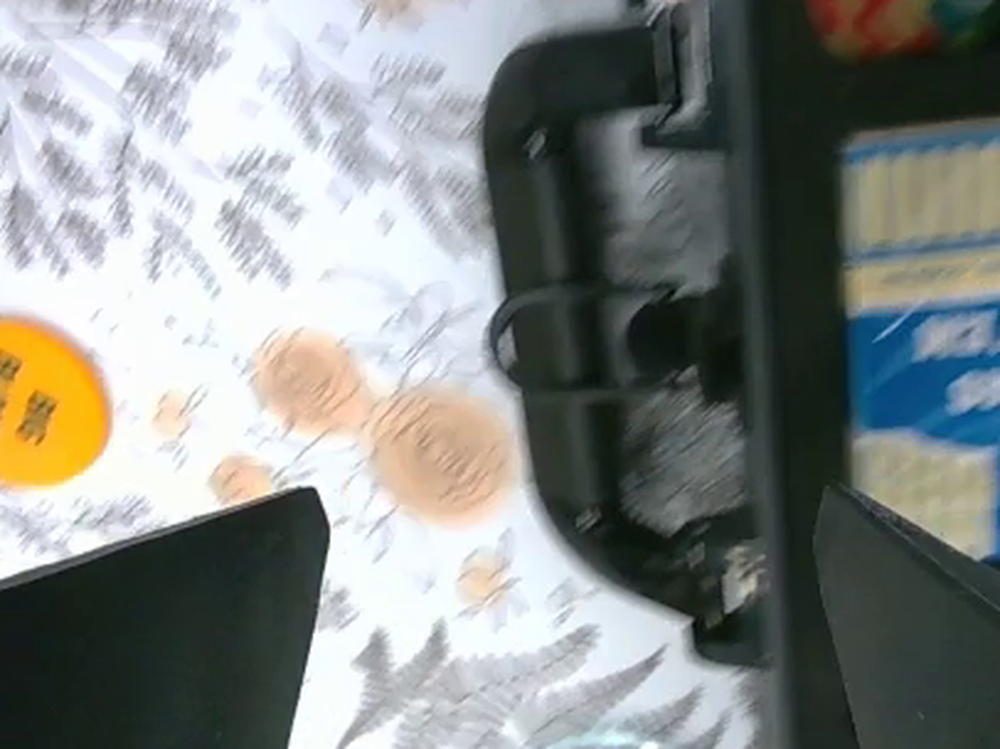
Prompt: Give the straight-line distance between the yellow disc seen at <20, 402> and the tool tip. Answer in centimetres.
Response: 19.1 centimetres

